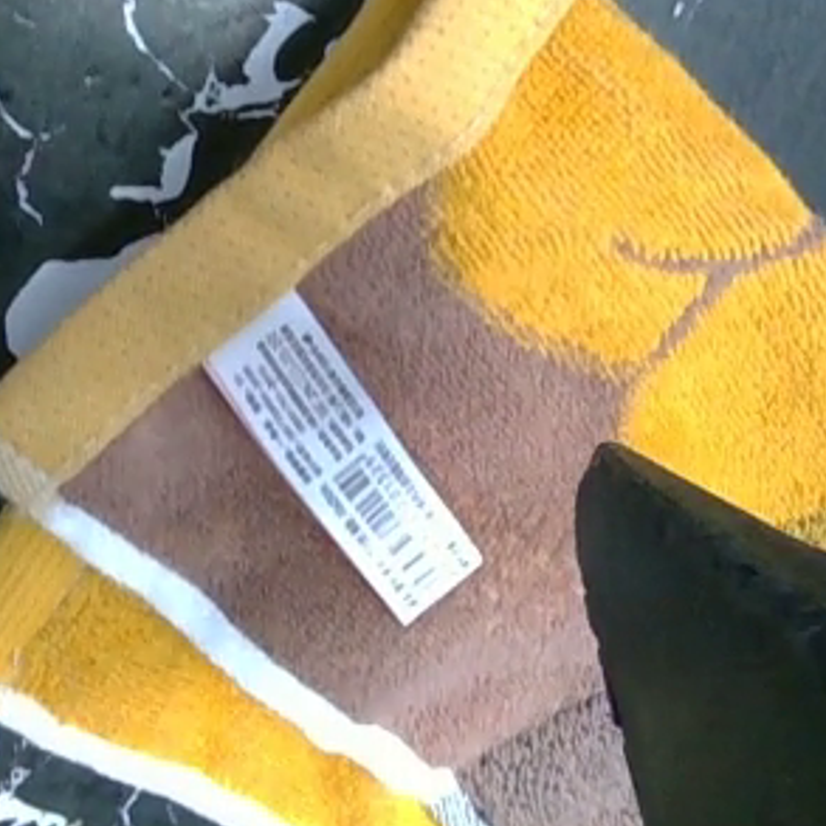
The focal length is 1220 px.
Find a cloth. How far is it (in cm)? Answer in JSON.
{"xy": [568, 269], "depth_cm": 16.7}
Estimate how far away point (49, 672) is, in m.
0.178
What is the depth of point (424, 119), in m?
0.150
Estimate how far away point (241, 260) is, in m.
0.154
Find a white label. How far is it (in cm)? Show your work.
Pixel: (294, 390)
Edges: (296, 495), (391, 429)
Size in pixels = √((391 - 296)² + (495 - 429)²) = 116 px
Real size ≈ 1.6 cm
Depth = focal length · real size / size in pixels = 1220 · 1.6 / 116 = 16.8 cm
